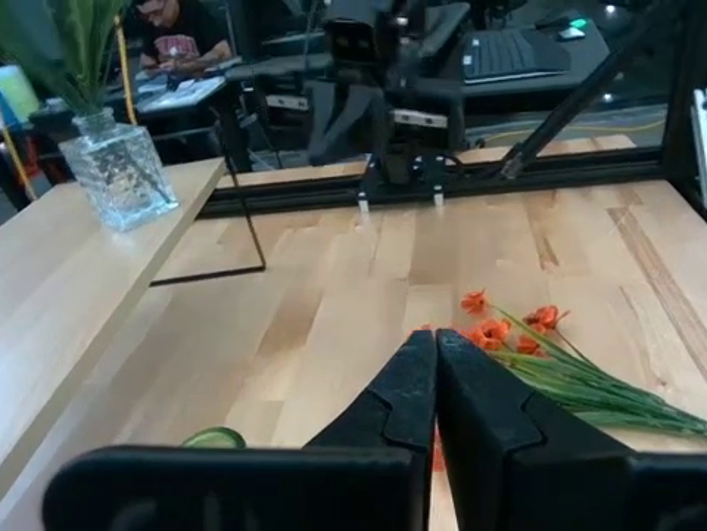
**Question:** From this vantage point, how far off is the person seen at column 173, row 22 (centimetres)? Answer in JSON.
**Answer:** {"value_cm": 267.3}

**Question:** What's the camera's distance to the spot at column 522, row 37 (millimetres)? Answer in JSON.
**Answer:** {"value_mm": 1084}

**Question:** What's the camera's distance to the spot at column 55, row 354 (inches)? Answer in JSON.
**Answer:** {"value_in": 10.5}

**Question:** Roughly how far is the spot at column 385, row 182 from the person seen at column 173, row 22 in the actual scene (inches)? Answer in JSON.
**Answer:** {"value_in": 100.1}

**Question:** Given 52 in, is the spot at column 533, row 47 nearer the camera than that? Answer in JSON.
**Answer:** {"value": true}

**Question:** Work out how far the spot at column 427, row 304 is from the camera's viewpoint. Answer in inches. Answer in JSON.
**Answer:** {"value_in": 19.0}

